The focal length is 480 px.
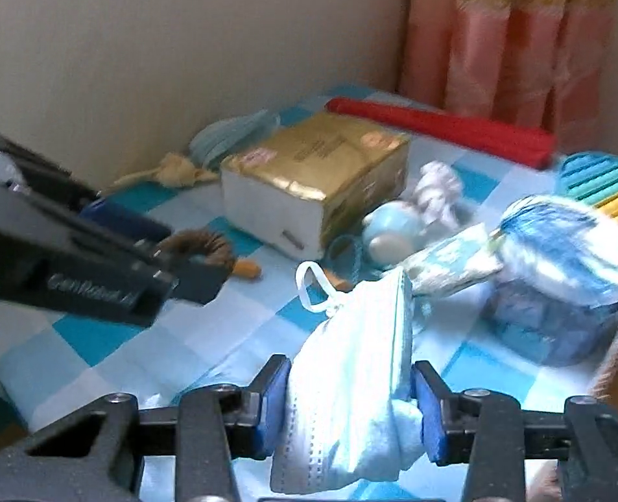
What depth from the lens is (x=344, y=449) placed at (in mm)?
116

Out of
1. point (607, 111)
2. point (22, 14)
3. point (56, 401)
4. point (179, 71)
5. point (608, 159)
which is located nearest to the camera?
point (56, 401)

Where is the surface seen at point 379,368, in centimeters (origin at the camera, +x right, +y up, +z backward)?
(1.8, -3.1, -12.6)

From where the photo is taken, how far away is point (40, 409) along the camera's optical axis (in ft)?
0.823

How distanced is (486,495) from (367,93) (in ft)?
2.132

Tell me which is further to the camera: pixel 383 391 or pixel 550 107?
pixel 550 107

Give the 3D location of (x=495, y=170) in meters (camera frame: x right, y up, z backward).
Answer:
(0.202, 0.088, -0.496)

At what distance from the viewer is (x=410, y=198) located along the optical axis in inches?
17.46

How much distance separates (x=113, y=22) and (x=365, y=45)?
0.428m

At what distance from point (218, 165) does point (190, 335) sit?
21.3 cm

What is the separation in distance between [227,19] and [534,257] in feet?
1.250

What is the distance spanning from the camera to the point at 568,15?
69.4 centimetres

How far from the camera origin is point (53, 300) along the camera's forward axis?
0.124 m

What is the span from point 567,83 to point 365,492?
0.914 meters

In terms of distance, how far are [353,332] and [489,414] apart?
0.054m

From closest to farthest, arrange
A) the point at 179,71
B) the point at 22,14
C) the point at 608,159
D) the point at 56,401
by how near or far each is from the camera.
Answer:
the point at 56,401 → the point at 22,14 → the point at 179,71 → the point at 608,159

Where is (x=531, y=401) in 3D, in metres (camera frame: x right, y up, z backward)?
(0.135, -0.093, -0.265)

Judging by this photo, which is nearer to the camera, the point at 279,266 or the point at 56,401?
the point at 56,401

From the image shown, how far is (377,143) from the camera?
1.287 ft

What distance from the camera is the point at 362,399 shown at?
121 mm

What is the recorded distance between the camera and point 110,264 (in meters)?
0.137

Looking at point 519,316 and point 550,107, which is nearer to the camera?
point 519,316

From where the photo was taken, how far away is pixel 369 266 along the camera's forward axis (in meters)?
0.360
